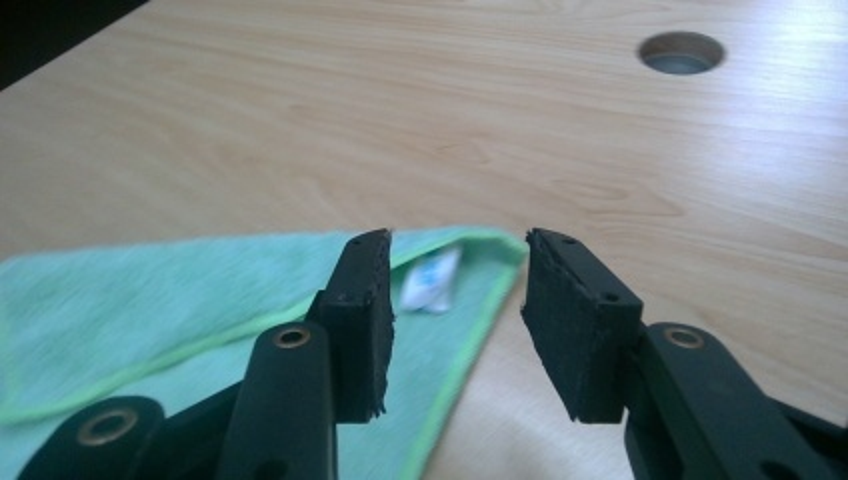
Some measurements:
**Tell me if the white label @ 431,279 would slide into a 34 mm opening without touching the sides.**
yes

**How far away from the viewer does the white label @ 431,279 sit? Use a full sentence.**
The camera is separated from the white label @ 431,279 by 203 mm.

